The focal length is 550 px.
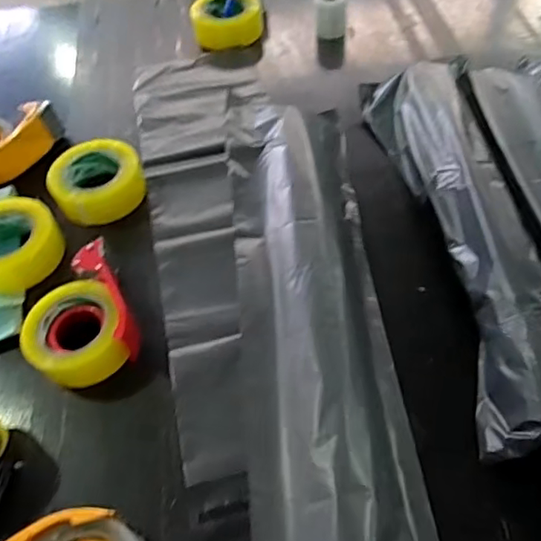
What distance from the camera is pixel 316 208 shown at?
2.303 ft

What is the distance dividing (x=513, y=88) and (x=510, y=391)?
0.462 m

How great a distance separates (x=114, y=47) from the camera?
43.34 inches

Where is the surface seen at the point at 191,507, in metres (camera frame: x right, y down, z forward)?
(-0.080, 0.241, 0.562)

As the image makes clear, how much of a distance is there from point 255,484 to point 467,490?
0.220 m

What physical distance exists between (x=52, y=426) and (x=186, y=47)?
2.521 feet

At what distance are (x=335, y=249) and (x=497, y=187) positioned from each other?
220 mm

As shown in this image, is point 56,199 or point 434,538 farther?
point 56,199

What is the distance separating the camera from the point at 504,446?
534 mm

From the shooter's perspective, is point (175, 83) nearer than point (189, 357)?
No

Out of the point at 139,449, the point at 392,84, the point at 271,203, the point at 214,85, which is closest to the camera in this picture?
the point at 139,449

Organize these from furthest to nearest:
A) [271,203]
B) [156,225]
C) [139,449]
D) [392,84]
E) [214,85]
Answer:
1. [214,85]
2. [392,84]
3. [156,225]
4. [271,203]
5. [139,449]

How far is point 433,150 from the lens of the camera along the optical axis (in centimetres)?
76.1

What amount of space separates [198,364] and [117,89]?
1.977ft

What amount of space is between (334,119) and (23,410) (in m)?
0.599

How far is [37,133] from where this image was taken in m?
0.898

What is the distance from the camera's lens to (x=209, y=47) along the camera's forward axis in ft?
3.589

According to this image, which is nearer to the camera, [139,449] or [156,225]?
[139,449]

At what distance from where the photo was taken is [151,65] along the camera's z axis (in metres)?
1.058

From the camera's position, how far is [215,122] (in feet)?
3.030

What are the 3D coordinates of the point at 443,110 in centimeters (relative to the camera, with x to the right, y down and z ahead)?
(24.7, -22.8, 78.3)

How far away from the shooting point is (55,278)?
752 mm

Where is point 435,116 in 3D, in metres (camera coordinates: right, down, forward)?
(0.236, -0.221, 0.787)
